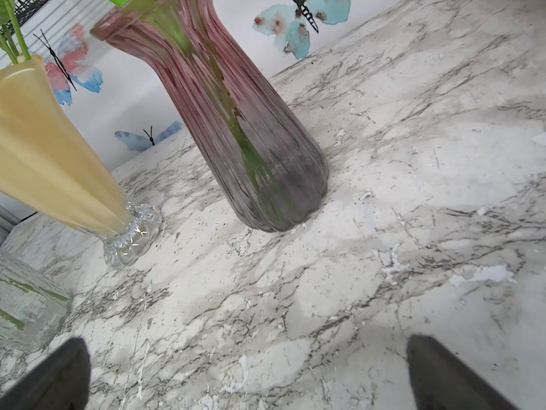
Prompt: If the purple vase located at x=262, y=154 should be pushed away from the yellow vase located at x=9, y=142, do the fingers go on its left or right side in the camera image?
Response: left

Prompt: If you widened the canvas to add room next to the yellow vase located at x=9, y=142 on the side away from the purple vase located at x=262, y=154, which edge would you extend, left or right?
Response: left

